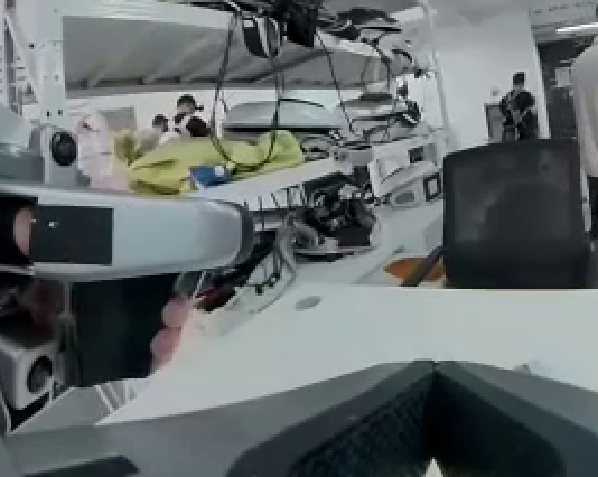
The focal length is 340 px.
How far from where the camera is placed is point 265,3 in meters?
0.895

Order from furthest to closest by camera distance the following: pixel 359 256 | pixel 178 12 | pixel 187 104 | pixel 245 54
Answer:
pixel 187 104 > pixel 359 256 > pixel 245 54 > pixel 178 12

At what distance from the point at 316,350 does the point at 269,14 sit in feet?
2.889

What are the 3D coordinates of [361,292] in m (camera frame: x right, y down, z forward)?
(0.129, 0.117, 0.725)

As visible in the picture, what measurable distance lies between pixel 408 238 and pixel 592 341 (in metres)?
1.158

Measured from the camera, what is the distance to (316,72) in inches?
60.83

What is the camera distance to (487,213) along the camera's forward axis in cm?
98.0

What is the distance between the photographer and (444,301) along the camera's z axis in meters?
0.575

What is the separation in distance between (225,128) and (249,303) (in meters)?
0.606

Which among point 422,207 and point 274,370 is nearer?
point 274,370

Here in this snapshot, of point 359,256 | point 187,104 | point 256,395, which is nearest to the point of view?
point 256,395

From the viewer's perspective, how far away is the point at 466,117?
15.125ft

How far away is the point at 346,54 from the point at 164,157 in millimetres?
762

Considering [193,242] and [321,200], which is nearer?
[193,242]

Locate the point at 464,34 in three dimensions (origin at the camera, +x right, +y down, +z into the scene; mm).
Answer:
(2335, -3163, 4181)

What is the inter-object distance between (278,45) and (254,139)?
0.350 m

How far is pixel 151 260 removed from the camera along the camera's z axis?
12.1 centimetres

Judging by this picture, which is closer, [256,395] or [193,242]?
[193,242]

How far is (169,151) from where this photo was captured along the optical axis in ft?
3.184

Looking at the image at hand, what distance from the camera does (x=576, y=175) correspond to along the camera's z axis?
2.501 ft

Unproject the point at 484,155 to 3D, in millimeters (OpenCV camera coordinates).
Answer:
(609, -278, 992)

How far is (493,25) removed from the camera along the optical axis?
3.890 m

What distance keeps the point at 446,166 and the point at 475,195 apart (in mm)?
159
